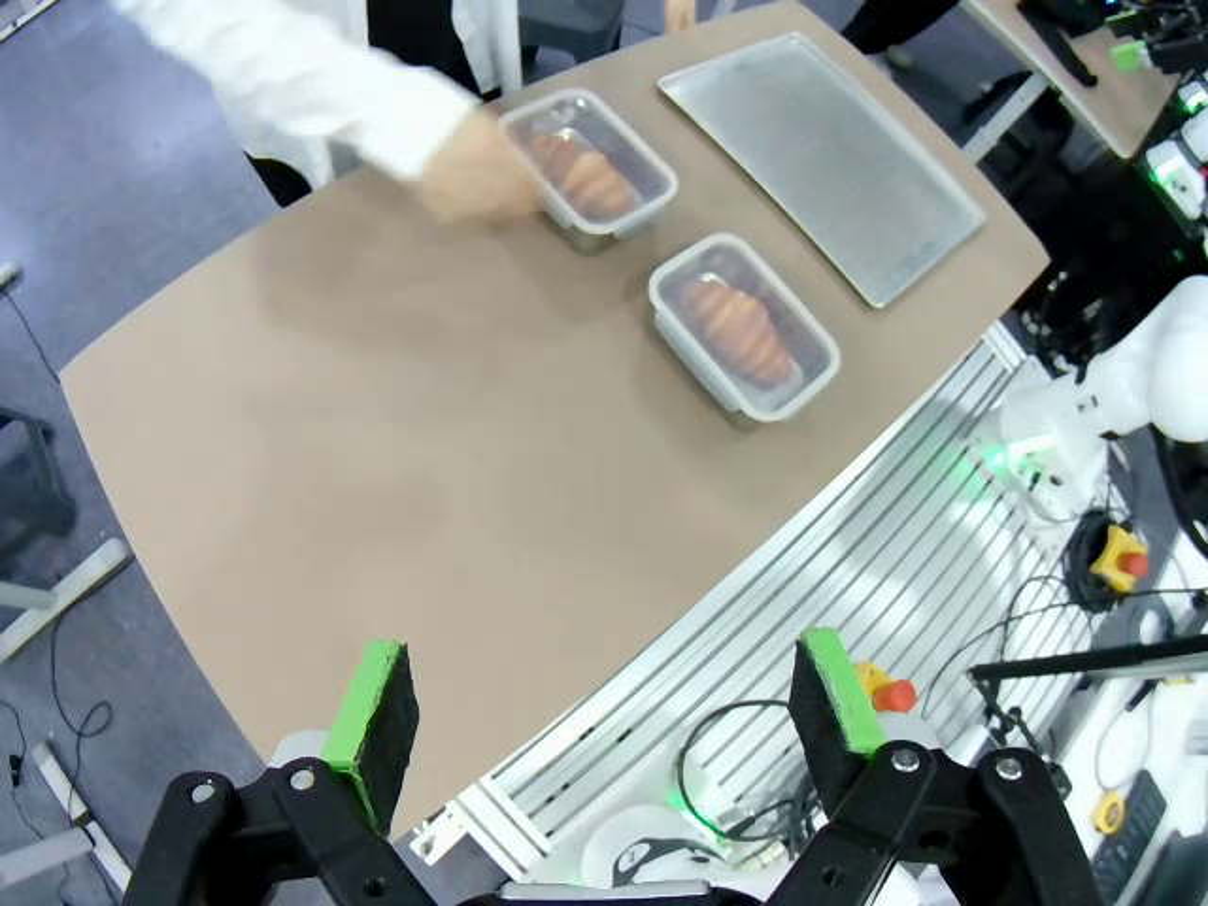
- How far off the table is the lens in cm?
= 61.8
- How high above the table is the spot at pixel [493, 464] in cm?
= 0.0
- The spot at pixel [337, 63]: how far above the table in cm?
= 19.4
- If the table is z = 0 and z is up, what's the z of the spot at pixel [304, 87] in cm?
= 18.2
